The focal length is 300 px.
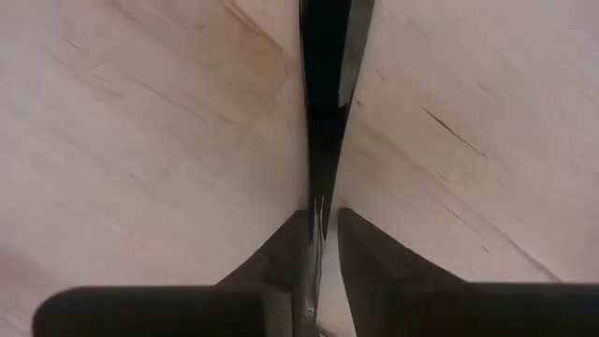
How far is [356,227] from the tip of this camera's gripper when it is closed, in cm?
2.3

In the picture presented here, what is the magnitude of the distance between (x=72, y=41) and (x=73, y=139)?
2.6 cm

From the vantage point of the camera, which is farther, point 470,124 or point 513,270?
point 513,270

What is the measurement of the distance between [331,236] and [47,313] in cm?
7.5

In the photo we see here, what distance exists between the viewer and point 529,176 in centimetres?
8.7

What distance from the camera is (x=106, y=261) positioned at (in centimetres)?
10.0

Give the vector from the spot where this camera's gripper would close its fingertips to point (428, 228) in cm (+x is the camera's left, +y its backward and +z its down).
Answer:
(-3.1, 1.5, 0.0)

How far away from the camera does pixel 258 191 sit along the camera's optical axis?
89mm

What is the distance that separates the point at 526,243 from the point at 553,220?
0.01 m

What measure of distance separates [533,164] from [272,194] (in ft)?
0.25

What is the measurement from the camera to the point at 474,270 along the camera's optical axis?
0.332 ft

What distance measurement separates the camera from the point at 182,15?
71mm

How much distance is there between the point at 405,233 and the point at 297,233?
37 mm

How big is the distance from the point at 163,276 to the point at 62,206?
3.8 centimetres

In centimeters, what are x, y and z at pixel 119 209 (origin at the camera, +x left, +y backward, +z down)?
(5.4, -9.1, 1.2)

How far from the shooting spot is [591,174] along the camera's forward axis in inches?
3.41

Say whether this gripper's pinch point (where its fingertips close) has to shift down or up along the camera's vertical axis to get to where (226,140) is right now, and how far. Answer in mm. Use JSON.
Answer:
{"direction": "up", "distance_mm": 26}

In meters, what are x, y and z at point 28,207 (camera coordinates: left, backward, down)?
(0.082, -0.091, 0.011)

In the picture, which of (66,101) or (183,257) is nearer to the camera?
(66,101)

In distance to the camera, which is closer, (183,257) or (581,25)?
(581,25)

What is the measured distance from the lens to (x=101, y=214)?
9.2cm

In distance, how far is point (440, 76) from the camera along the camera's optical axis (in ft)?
0.25

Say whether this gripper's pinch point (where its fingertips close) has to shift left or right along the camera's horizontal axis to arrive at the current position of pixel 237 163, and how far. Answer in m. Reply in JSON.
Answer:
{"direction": "left", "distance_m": 0.027}

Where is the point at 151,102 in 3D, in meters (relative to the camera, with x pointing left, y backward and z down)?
(0.038, -0.079, -0.018)

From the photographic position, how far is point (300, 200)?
0.303ft
